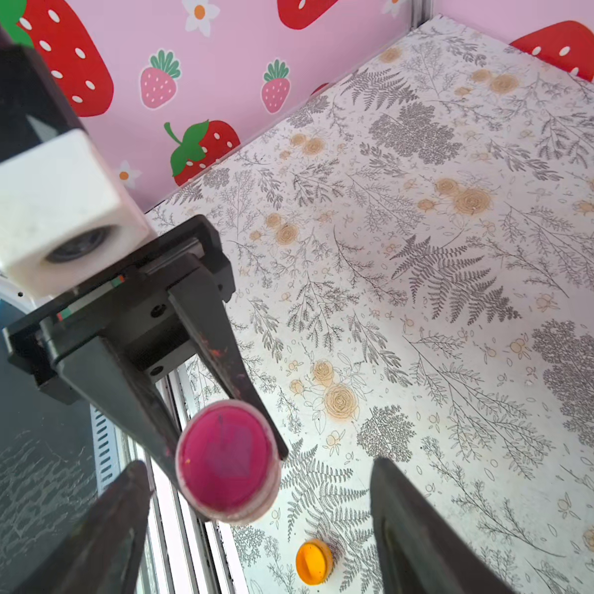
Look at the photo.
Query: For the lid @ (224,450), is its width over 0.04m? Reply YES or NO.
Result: NO
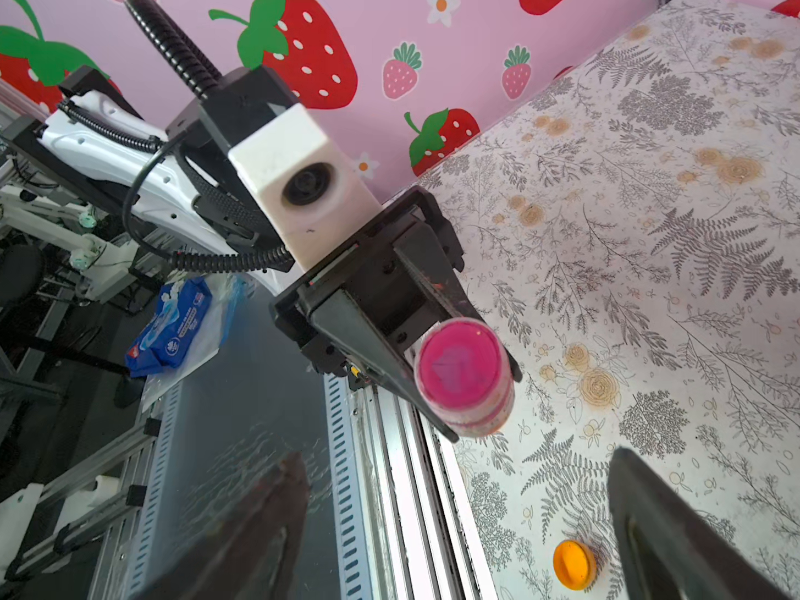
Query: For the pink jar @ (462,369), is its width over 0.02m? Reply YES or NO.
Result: YES
